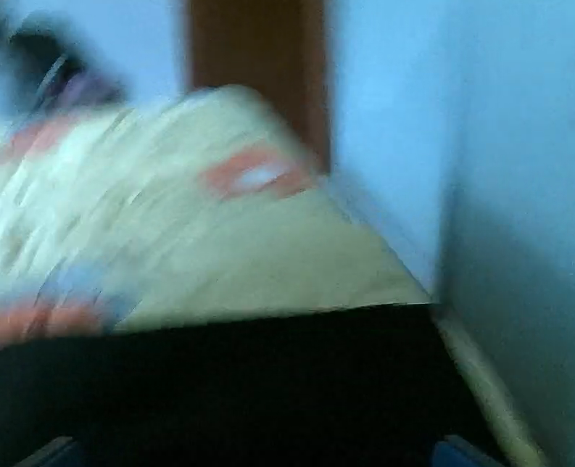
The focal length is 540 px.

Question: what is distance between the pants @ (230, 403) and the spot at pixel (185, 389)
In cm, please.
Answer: 2.2 cm

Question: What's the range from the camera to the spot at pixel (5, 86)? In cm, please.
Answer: 178.5 cm

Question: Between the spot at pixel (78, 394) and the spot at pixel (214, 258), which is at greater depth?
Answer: the spot at pixel (214, 258)

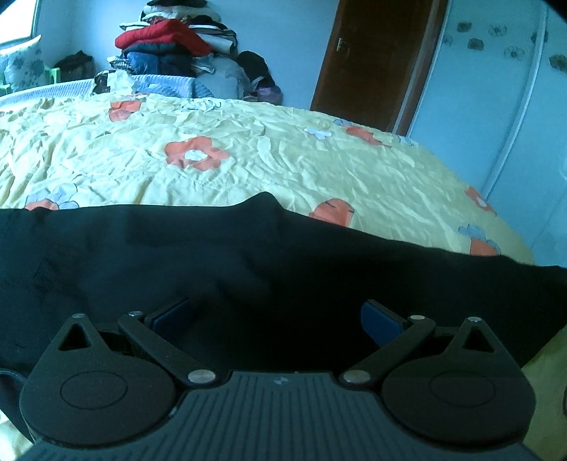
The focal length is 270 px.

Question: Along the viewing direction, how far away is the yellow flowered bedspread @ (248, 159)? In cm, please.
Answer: 35.0 cm

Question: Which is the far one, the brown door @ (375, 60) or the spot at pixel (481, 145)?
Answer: the brown door @ (375, 60)

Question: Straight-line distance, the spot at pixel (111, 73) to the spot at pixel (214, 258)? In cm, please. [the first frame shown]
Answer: 221.8 cm

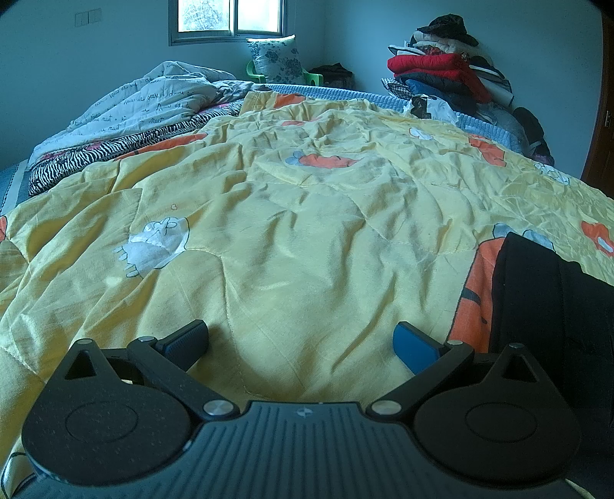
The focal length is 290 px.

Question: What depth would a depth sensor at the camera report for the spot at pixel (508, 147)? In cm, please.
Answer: 72.0 cm

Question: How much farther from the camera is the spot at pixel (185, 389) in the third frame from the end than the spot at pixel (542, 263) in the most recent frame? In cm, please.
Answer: 8.0 cm

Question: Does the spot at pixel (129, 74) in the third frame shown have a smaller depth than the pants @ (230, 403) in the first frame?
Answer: no

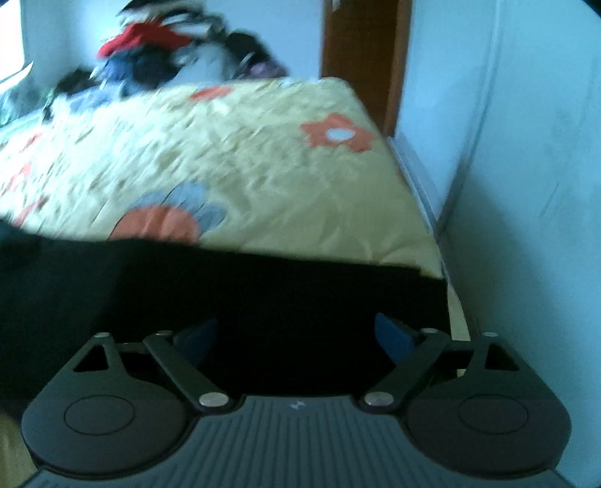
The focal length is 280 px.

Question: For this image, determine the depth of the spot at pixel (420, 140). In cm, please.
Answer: 93.5 cm

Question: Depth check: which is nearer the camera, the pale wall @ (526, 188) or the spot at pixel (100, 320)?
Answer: the spot at pixel (100, 320)

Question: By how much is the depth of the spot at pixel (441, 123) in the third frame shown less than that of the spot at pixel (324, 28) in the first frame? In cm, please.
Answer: 83.9 cm

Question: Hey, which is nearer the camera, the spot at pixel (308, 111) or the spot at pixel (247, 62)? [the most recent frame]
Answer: the spot at pixel (308, 111)

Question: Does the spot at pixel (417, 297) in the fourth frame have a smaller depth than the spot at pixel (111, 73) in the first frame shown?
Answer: yes

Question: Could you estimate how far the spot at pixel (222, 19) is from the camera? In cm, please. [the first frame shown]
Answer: 233.2 cm

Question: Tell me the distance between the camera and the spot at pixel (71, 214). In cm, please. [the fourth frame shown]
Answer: 21.6 cm

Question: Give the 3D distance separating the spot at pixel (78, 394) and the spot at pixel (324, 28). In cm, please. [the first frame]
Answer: 139.1 cm

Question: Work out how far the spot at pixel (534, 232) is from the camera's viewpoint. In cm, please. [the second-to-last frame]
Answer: 22.7 cm

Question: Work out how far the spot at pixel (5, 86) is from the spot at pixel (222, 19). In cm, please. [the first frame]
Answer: 100.9 cm

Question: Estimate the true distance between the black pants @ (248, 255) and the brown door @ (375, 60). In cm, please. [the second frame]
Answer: 256.6 cm

